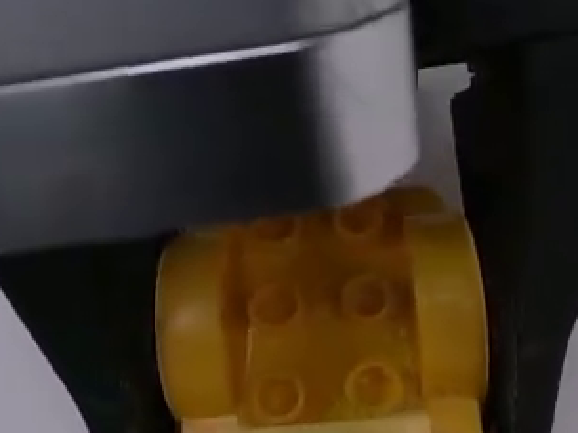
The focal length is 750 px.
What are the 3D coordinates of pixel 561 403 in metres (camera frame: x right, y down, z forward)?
(0.052, 0.036, 0.141)

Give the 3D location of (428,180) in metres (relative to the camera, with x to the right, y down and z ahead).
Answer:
(0.031, -0.008, 0.167)

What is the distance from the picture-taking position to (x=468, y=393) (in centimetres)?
12.3

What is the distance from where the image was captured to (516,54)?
0.293ft

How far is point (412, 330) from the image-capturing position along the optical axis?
0.402 feet

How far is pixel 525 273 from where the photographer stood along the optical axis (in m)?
0.106

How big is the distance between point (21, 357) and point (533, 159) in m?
0.116

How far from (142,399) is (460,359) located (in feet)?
0.170

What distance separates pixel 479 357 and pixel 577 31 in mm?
57

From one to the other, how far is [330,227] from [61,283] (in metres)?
0.046

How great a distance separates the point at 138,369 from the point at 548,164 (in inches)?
2.71

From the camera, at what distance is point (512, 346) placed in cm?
11.5

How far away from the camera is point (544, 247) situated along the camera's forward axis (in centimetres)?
10.4

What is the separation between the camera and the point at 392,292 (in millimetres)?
123

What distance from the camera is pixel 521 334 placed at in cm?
11.2

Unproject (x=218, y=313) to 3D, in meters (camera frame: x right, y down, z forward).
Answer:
(-0.011, 0.016, 0.123)

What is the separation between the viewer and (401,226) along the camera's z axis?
12.8 cm
